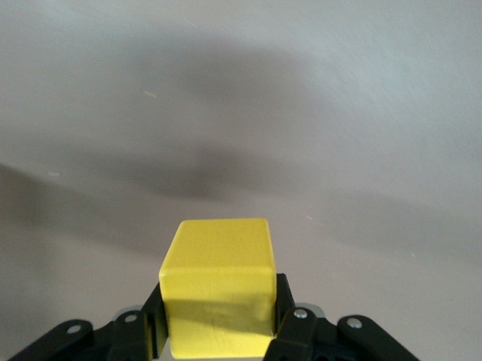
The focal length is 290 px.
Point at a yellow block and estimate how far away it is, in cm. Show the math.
Position in the image: (218, 272)
Endpoints: (161, 290), (276, 287)
Apparent size = sqrt((276 - 161)^2 + (290 - 287)^2) = 115 px
Physical size: about 4.9 cm
Distance = focal length * physical size / apparent size = 290 * 4.9 / 115 = 12.4 cm
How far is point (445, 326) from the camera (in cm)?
32.6
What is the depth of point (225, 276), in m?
0.120
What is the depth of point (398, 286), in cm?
31.7
